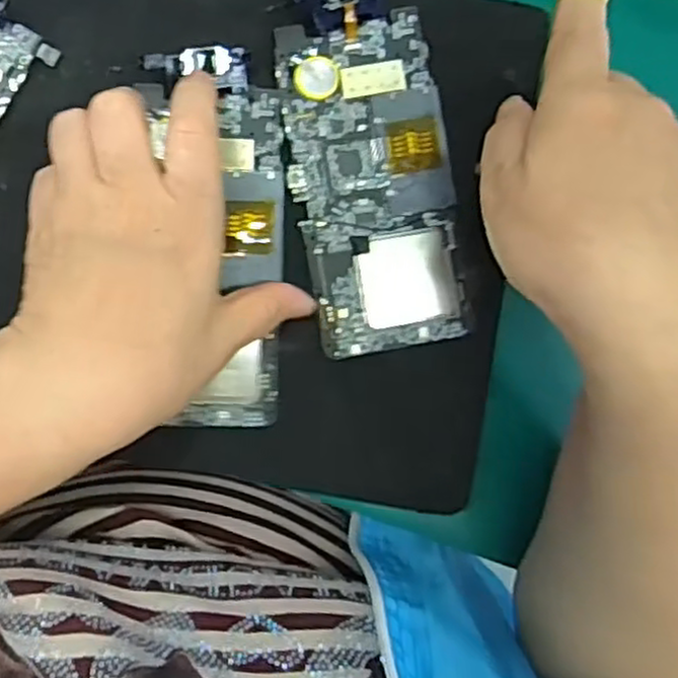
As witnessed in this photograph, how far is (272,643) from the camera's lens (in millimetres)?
278

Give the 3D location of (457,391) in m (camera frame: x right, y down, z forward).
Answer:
(0.053, 0.022, 0.378)

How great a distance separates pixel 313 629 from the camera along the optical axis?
28.5 centimetres

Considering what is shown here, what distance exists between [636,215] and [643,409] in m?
0.068

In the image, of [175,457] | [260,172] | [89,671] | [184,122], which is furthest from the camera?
[175,457]

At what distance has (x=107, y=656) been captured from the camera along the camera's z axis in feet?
0.809

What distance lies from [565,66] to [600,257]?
0.080 m

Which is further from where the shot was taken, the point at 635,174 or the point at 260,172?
the point at 260,172

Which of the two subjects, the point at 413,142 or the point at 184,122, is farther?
the point at 413,142

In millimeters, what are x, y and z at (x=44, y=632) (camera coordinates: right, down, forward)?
(-100, 98, 250)

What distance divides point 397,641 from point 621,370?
0.121 m

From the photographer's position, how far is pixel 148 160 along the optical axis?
0.899 feet

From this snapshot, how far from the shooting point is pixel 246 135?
0.335 m

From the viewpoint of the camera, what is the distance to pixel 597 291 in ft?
0.916

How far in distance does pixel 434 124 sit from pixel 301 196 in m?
0.070

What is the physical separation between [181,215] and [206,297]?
33 mm

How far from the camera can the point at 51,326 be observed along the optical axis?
254 millimetres

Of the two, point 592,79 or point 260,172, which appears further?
point 260,172

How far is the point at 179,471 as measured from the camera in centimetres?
37.2

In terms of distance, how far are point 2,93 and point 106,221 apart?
0.102m

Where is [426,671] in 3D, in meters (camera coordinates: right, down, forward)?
(0.026, 0.109, 0.275)

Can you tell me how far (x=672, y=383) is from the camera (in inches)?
11.06

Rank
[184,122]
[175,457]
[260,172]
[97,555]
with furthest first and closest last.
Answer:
[175,457] > [260,172] > [97,555] > [184,122]
